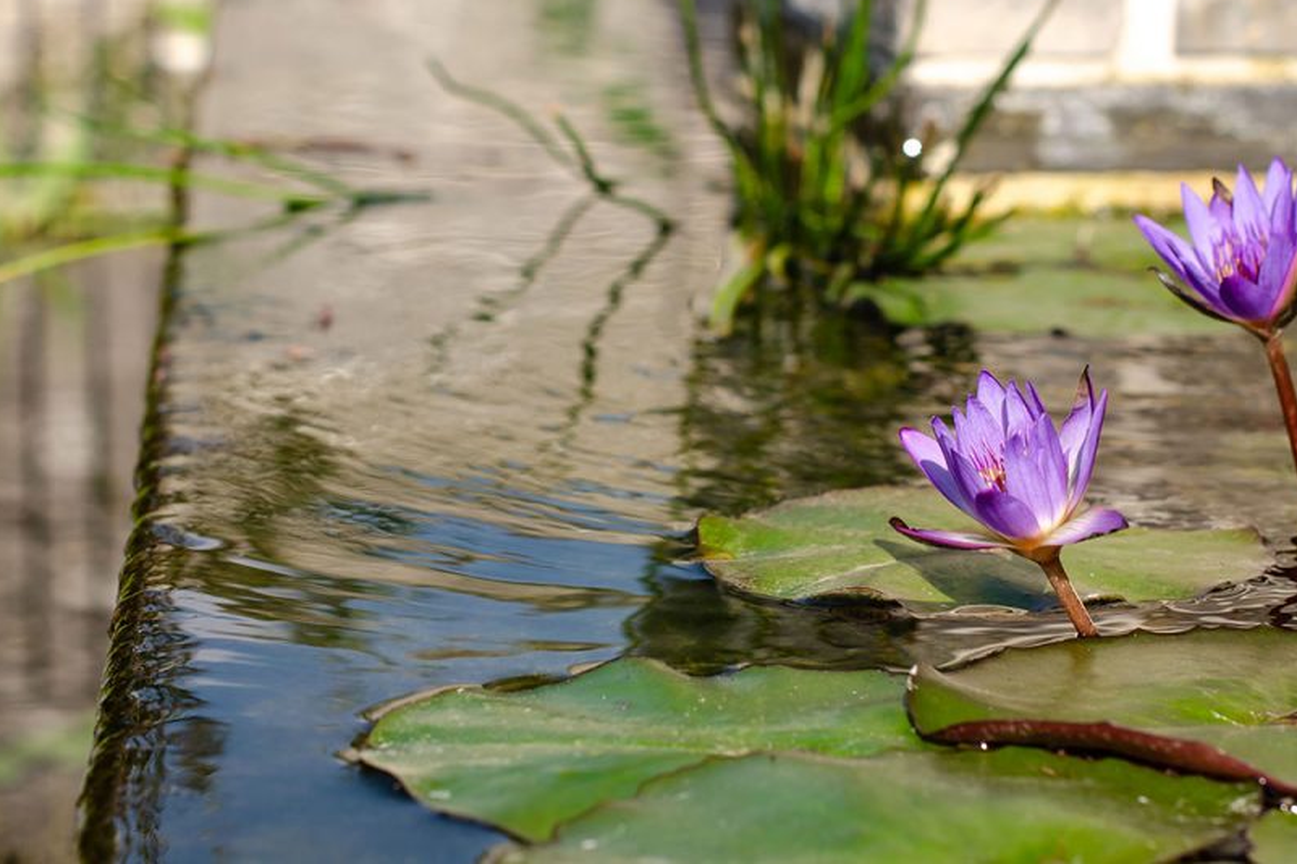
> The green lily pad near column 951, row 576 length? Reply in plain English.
The actual length of the green lily pad near column 951, row 576 is close to 188 mm.
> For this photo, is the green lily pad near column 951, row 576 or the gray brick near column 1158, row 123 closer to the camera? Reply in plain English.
Weighing the green lily pad near column 951, row 576 against the gray brick near column 1158, row 123 for camera distance, the nearer is the green lily pad.
